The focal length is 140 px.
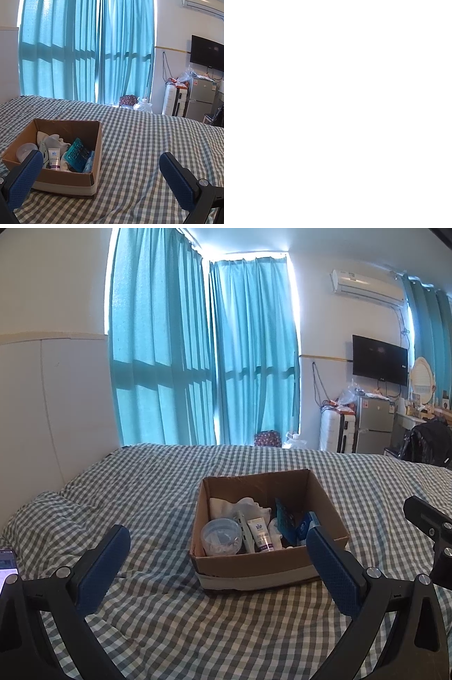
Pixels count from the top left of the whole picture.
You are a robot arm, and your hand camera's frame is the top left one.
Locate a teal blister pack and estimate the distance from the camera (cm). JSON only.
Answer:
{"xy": [77, 154], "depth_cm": 36.6}

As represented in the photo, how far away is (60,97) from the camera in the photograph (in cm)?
138.2

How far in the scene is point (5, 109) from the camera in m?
0.603

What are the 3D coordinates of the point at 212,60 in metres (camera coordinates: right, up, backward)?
(1.562, 0.781, -1.622)

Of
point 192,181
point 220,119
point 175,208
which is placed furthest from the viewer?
point 220,119

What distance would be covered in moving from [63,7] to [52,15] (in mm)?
211

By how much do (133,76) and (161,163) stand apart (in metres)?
2.293

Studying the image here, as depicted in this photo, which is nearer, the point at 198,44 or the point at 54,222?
the point at 54,222

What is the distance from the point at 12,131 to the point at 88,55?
1.655 metres

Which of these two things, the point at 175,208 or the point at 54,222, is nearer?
the point at 54,222

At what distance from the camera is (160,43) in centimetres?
187.5

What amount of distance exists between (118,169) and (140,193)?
0.320 feet

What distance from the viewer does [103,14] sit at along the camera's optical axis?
1925mm

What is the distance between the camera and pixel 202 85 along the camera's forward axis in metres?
1.552

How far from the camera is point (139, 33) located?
198.3cm

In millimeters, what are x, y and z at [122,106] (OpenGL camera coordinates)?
(162, 88, -2176)

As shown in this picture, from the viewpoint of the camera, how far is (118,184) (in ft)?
1.044

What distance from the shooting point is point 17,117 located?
562 millimetres
